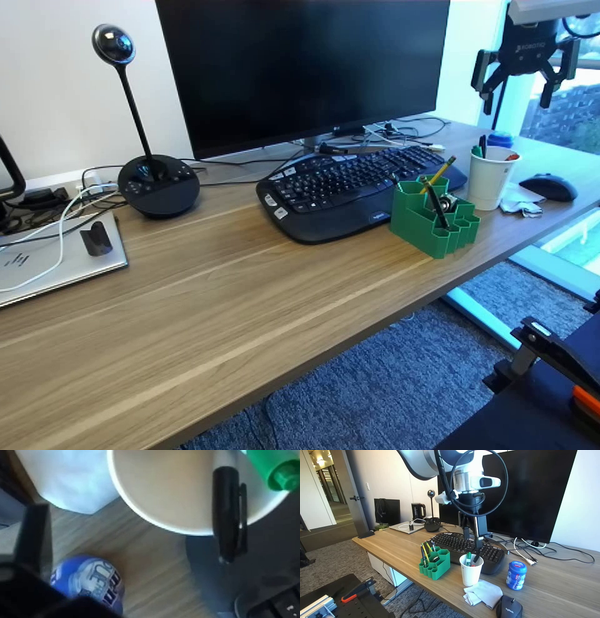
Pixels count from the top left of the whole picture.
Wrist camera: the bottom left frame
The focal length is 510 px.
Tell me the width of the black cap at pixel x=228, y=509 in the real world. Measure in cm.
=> 1.6 cm.
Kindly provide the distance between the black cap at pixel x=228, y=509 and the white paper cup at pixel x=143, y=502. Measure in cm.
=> 4.2 cm.
